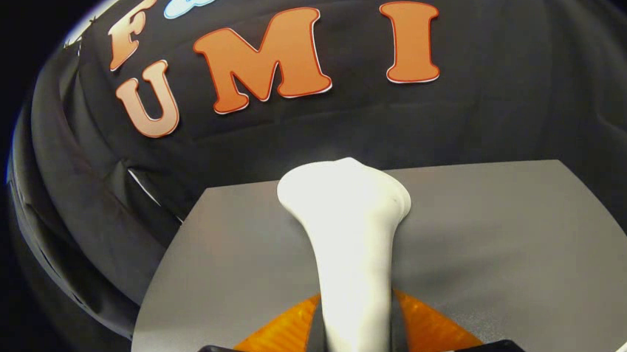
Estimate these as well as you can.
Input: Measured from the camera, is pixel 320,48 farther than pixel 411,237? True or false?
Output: True
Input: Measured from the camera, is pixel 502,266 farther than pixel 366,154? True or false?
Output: False
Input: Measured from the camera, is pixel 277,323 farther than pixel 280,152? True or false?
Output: False
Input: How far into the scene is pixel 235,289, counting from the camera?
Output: 6.9 in
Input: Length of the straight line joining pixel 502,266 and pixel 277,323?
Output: 6.6 in
